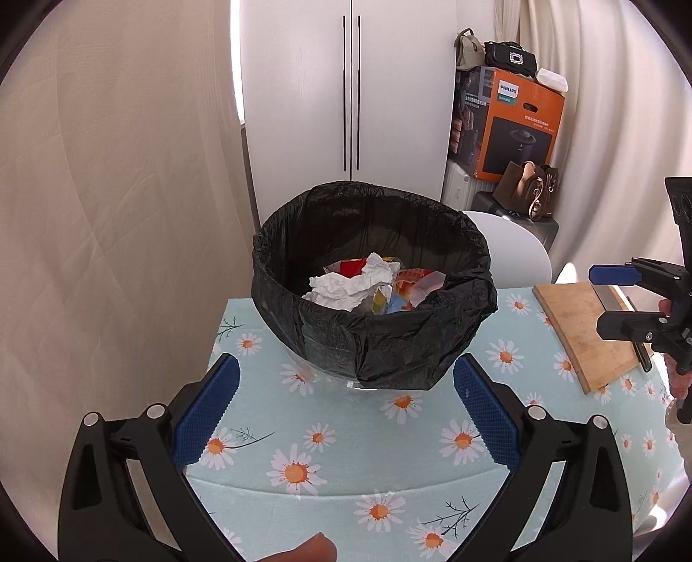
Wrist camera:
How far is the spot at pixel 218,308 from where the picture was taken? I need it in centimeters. 82.9 centimeters.
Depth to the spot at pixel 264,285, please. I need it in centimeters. 21.3 centimeters.
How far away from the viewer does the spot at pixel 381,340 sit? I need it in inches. 7.0 inches.
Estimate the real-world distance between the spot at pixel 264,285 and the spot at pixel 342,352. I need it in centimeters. 8.4 centimeters.
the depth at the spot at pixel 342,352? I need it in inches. 7.7 inches.
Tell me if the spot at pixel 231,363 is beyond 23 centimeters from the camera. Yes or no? No.
